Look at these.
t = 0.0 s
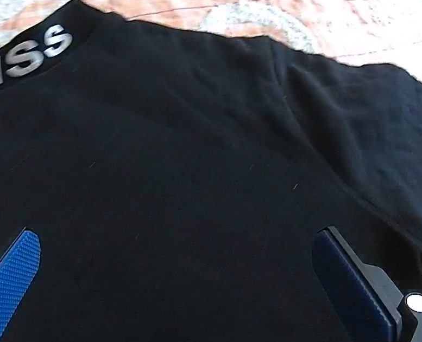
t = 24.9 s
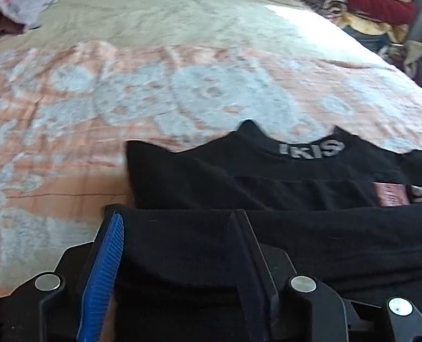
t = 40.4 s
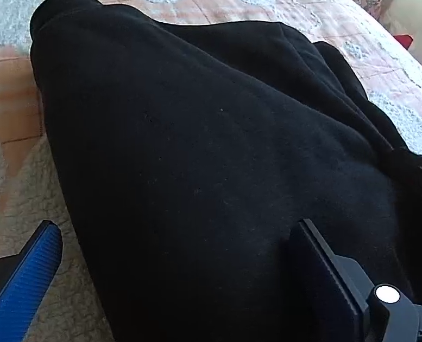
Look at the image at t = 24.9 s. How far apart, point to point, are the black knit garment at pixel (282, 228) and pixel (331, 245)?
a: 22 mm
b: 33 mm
b: 33 mm

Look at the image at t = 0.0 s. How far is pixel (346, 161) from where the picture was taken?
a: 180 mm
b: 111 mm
a: 180 mm

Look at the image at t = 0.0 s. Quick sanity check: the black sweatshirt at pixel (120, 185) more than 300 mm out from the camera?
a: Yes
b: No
b: No

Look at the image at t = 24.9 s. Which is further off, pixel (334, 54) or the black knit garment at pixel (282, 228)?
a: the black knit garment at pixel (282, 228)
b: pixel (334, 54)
b: pixel (334, 54)

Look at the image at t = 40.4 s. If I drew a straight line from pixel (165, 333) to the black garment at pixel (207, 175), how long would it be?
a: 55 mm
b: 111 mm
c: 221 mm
a: 55 mm

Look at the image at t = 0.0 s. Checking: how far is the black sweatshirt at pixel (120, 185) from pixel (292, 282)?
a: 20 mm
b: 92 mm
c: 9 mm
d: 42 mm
b: 92 mm

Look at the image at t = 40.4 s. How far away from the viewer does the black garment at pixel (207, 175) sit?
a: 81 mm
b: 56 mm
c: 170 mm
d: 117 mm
d: 117 mm

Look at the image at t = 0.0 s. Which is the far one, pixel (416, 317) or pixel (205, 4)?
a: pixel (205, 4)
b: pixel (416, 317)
a: pixel (205, 4)

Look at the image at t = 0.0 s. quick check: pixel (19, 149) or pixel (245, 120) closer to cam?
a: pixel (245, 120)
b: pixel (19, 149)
b: pixel (19, 149)

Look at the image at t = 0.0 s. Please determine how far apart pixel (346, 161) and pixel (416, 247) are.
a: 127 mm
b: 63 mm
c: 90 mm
b: 63 mm

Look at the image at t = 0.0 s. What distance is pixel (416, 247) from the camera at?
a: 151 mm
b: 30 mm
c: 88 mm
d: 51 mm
a: 151 mm

